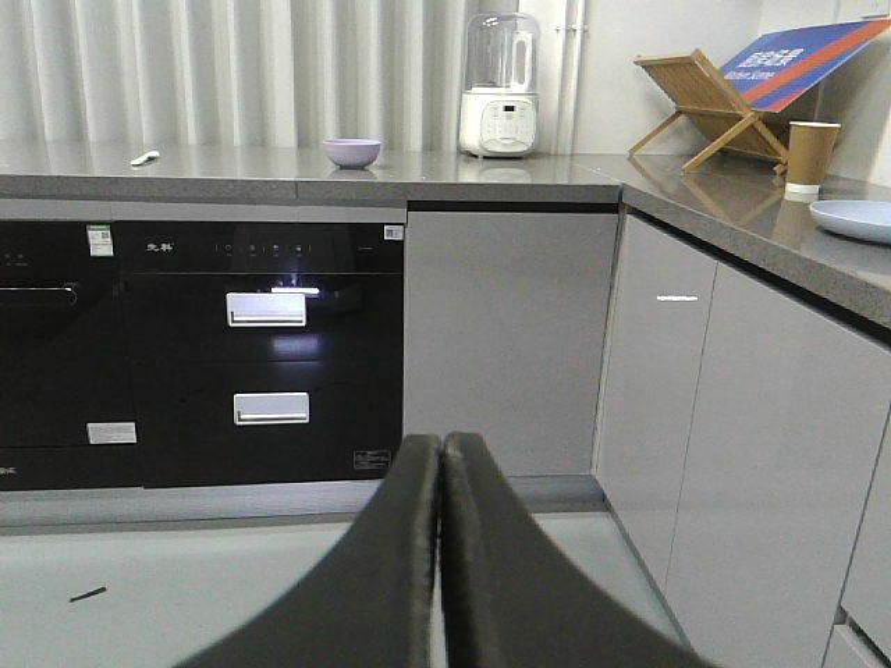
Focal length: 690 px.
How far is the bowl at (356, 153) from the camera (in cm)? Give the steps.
True size: about 11.5 cm
Edge pixels: (326, 153), (377, 153)
Size in pixels = 377 - 326 = 51 px
Distance from the camera = focal length * true size / size in pixels = 690 * 11.5 / 51 = 155.6 cm
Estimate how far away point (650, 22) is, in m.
1.99
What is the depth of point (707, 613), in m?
1.12
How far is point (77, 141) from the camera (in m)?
1.91
